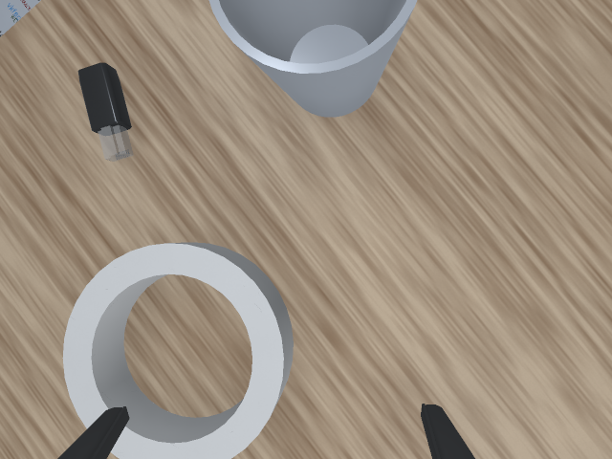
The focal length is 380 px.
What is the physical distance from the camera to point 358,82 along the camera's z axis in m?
0.14

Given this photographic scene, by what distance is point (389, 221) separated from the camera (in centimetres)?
18.5

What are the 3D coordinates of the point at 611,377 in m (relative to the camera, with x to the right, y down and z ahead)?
(0.143, 0.069, 0.169)

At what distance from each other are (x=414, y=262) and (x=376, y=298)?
26 mm

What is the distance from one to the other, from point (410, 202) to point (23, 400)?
230 mm

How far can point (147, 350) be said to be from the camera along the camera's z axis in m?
0.20

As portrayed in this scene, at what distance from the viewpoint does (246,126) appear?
0.646 ft

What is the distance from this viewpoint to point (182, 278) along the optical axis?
200mm

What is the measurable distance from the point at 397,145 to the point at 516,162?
58 mm

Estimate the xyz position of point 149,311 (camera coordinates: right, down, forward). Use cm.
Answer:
(-8.1, 4.3, 20.3)

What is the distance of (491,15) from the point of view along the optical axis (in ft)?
0.59

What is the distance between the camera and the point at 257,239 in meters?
0.20

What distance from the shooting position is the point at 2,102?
21.7 cm

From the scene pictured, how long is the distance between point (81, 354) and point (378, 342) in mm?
139
